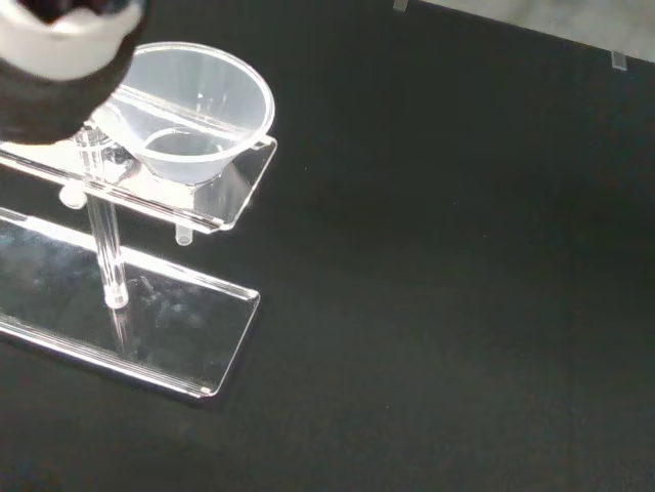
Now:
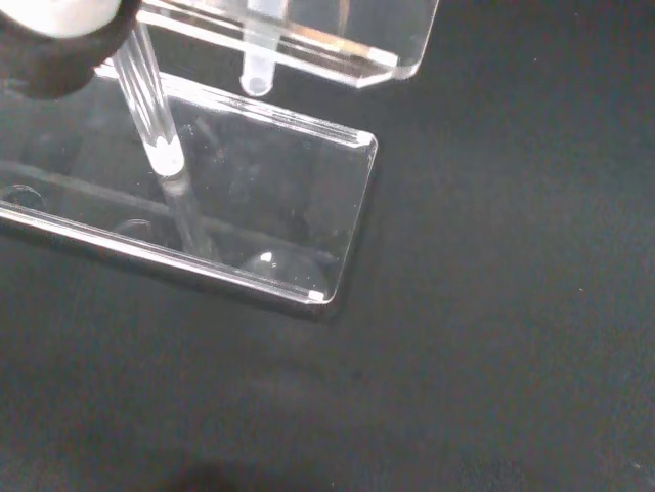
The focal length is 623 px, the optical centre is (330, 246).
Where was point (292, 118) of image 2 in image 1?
[205, 279]
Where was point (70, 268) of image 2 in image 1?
[38, 364]
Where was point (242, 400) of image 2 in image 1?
[142, 457]
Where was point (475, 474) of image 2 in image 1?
out of view
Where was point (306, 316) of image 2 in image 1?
[196, 405]
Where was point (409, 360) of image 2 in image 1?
[265, 438]
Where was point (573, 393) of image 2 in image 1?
[376, 466]
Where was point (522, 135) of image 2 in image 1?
[358, 299]
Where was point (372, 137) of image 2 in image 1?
[257, 294]
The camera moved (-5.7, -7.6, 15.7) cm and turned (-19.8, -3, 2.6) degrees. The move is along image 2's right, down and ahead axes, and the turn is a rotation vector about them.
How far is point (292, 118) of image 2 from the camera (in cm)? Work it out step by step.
In image 1: (205, 279)
Lens distortion: small
Corrected for the turn = (205, 279) rotated by (19.8, 3, -2.6) degrees = (231, 64)
Parallax in x = 231 - 292 = -61 px
Pixels from centre = 231 - 330 = -99 px
Depth = (focal length × move right - pixels from centre × move ahead) / parallax = (623 × (-5.7) - (-99) × 15.7) / (-61) = (-3551.1 - (-1554.3)) / (-61) = -1996.8 / (-61) = 32.7 cm
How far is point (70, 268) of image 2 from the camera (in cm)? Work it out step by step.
In image 1: (38, 364)
Lens distortion: small
Corrected for the turn = (38, 364) rotated by (19.8, 3, -2.6) degrees = (80, 158)
Parallax in y = 158 - 268 = -110 px
Pixels from centre = 158 - 246 = -88 px
Depth = (focal length × move down - pixels from centre × move ahead) / parallax = (623 × (-7.6) - (-88) × 15.7) / (-110) = (-4734.8 - (-1381.6)) / (-110) = -3353.2 / (-110) = 30.5 cm
